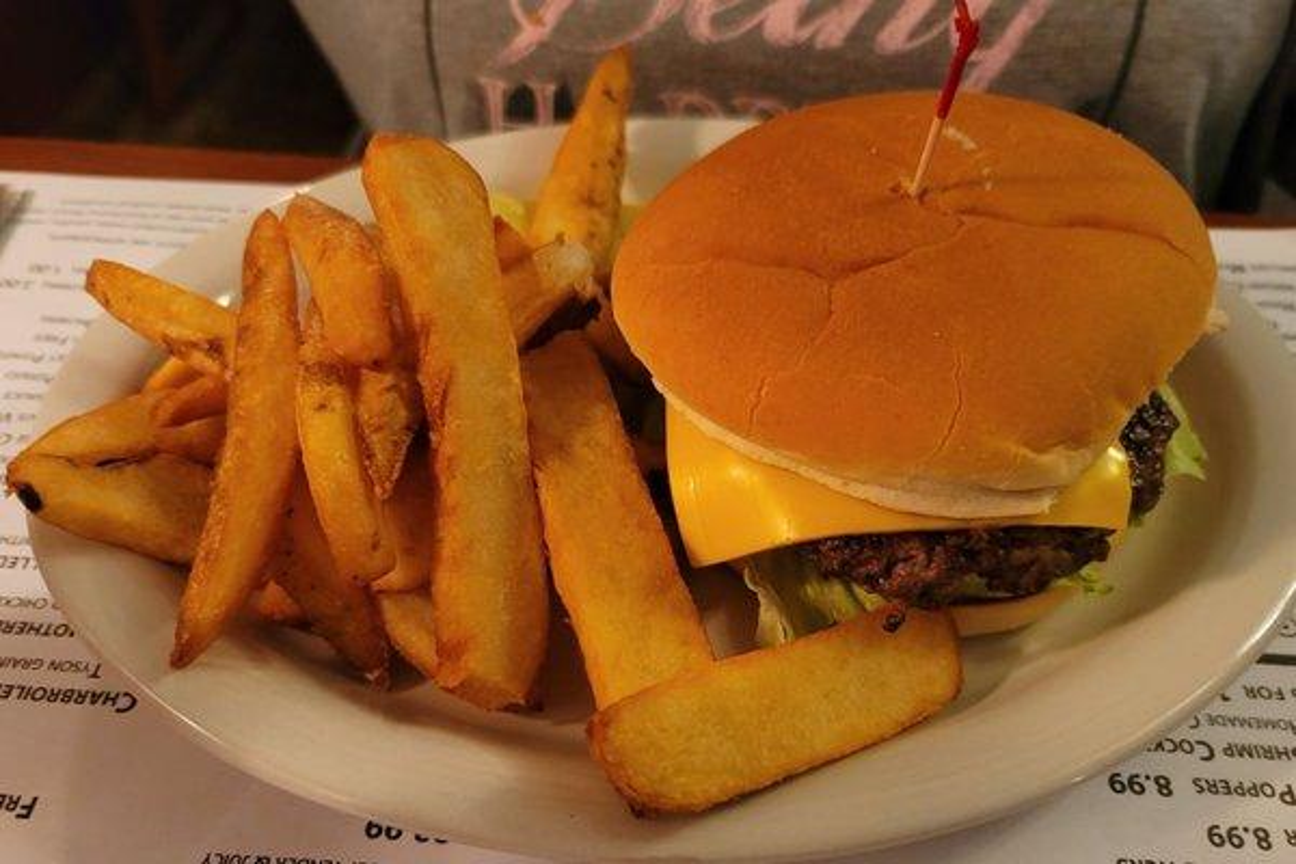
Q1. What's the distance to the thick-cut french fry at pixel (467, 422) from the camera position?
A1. I'd estimate 30.6 cm.

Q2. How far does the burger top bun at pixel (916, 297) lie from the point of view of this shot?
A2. Approximately 31.6 cm.

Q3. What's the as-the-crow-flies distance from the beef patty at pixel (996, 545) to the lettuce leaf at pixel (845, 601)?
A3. My estimate is 3.2 cm.

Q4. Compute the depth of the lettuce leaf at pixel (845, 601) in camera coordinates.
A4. I'd estimate 33.1 cm.

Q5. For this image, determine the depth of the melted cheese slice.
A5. Estimated at 32.0 cm.

